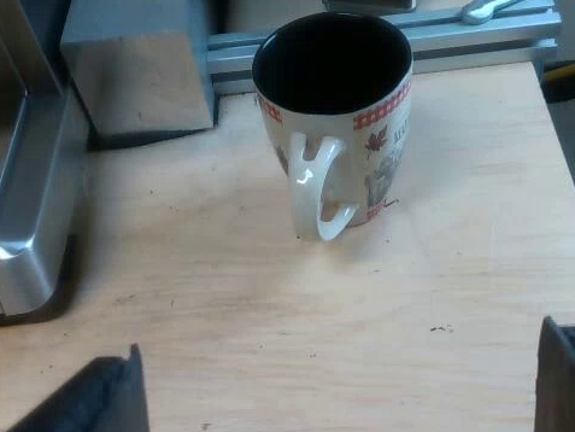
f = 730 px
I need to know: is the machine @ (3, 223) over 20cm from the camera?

yes

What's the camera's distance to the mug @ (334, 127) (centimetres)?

Looks like 36.0cm.

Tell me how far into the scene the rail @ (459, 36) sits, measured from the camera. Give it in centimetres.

Looks like 49.8cm.

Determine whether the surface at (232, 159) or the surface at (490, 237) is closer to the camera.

It looks like the surface at (490, 237) is nearer.

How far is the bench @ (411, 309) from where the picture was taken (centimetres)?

Close to 39.7cm.

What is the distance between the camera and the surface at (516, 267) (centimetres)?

40.6cm or so.

